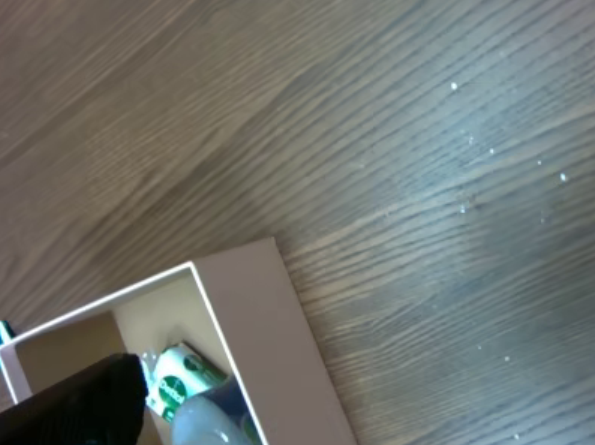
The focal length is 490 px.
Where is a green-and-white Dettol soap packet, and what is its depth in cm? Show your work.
Pixel: (182, 378)
Edge pixels: (155, 411), (200, 358)
Apparent size = √((200 − 155)² + (411 − 358)²) = 70 px
True size ≈ 6.0 cm
Distance from the camera = focal length × true size / apparent size = 490 × 6.0 / 70 = 42.0 cm
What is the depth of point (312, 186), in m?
0.38
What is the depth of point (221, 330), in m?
0.29
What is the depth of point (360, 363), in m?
0.38
